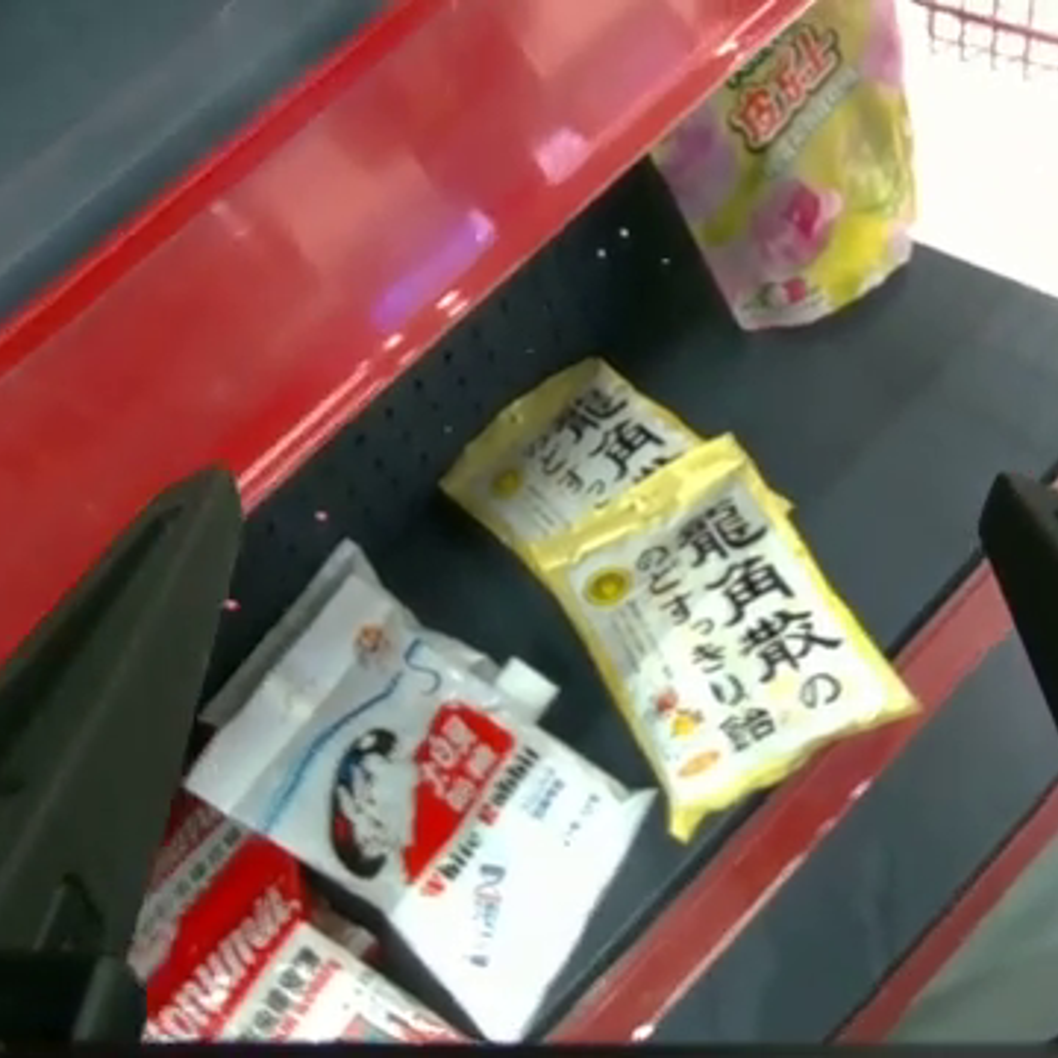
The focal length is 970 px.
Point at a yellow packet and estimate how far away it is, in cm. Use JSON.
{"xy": [745, 671], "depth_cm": 48.7}
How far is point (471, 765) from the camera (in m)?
0.491
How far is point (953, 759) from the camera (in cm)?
83.3
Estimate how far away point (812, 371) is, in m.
0.597
